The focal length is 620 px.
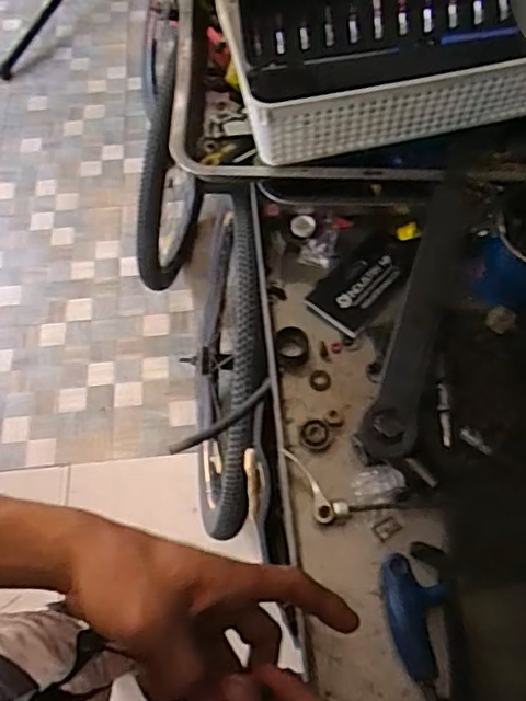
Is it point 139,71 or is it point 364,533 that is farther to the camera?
point 139,71

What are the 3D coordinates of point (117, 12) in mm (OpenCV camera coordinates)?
(-558, -1301, 2393)

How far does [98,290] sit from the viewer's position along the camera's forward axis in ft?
5.576

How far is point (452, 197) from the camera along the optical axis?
0.588 m

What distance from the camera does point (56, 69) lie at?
7.110 ft

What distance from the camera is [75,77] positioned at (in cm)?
215.5

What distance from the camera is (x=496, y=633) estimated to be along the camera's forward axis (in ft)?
1.487

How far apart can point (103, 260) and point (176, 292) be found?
0.258m

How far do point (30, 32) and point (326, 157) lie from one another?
6.899ft

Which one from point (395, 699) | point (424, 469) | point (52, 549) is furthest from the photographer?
point (424, 469)

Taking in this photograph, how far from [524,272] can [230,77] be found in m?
0.365

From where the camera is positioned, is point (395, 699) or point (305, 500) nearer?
point (395, 699)

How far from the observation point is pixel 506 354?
1.880ft

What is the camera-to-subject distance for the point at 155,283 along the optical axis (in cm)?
155.3

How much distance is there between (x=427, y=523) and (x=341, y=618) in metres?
0.149

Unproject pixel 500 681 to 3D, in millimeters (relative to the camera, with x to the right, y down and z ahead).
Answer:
(168, 235, 439)

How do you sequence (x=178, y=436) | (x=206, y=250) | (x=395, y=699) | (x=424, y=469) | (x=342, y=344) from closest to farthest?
(x=395, y=699), (x=424, y=469), (x=342, y=344), (x=178, y=436), (x=206, y=250)

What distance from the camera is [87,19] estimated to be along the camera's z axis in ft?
7.930

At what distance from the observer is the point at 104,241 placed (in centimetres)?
176.2

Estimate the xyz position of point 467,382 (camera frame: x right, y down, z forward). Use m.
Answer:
(0.185, 0.029, 0.559)

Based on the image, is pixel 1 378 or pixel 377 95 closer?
pixel 377 95

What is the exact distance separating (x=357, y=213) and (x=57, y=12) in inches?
85.57

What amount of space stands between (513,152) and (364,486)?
382 mm
